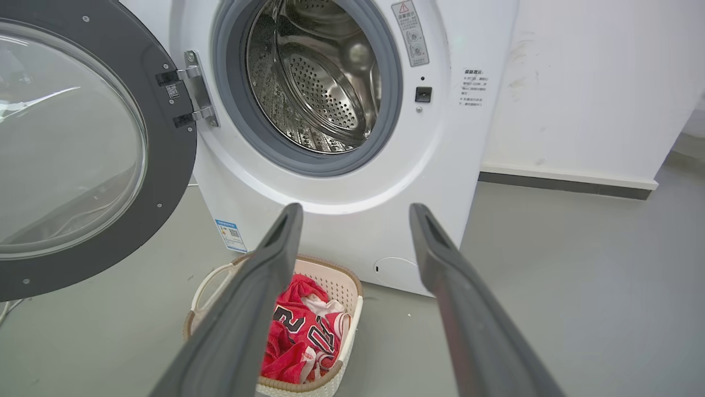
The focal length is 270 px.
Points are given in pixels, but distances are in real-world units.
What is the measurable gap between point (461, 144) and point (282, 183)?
0.365 metres

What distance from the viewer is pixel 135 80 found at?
41.2 cm

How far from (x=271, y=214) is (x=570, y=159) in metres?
0.992

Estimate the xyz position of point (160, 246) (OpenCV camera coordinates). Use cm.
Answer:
(-60.9, 16.0, 86.7)

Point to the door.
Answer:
(171, 166)

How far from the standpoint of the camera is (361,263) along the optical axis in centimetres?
63.3

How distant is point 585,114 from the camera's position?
0.824 metres

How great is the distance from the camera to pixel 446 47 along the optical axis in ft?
1.123

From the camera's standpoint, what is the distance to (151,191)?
474 millimetres

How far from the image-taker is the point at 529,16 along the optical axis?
73.3 cm

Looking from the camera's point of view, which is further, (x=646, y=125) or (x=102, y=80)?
(x=646, y=125)

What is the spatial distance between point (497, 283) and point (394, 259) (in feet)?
0.999

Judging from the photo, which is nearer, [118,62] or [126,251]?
[118,62]

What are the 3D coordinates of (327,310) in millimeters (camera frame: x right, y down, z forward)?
(-49, 249, 593)

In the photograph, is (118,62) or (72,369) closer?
(118,62)

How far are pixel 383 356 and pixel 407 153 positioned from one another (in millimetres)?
417

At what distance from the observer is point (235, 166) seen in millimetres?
593

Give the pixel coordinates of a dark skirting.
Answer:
(562, 184)

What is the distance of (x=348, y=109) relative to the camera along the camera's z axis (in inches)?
32.92
